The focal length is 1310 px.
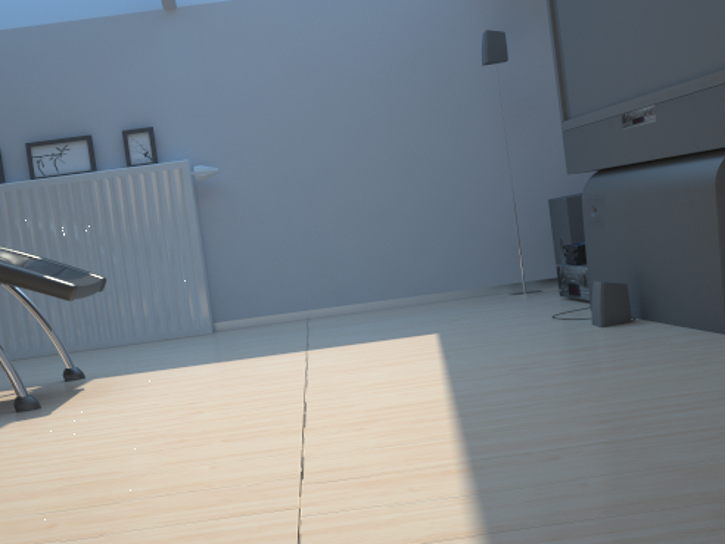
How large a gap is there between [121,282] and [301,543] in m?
4.26

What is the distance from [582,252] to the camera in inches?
200

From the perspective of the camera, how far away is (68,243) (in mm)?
5905

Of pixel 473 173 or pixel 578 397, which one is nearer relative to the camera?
pixel 578 397

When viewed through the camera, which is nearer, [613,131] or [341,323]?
[613,131]

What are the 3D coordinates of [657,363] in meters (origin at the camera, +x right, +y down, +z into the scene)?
(0.70, 0.22, 3.11)

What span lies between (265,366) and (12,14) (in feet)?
8.81

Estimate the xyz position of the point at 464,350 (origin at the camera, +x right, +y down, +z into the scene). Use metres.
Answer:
(0.31, 0.24, 3.94)

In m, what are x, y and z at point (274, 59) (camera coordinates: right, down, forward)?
(-0.40, -0.98, 6.04)

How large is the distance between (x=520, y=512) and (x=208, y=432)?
4.12 feet

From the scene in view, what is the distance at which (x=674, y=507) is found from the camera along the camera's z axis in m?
1.73

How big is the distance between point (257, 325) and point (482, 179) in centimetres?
125

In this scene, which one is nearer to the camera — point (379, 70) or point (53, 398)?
point (53, 398)

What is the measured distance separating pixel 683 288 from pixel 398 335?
1.23 meters

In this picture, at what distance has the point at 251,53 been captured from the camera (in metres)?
6.03

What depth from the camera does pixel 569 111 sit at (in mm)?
4827

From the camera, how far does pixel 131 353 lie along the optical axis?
546 cm

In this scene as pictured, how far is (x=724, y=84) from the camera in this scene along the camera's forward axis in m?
3.40

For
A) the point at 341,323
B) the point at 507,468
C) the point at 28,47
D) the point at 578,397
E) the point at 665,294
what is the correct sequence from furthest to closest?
1. the point at 28,47
2. the point at 341,323
3. the point at 665,294
4. the point at 578,397
5. the point at 507,468

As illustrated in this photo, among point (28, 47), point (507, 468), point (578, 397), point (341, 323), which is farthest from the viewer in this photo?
point (28, 47)

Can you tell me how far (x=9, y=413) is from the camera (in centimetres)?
382

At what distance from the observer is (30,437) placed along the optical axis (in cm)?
325

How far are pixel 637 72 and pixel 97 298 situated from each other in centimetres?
286
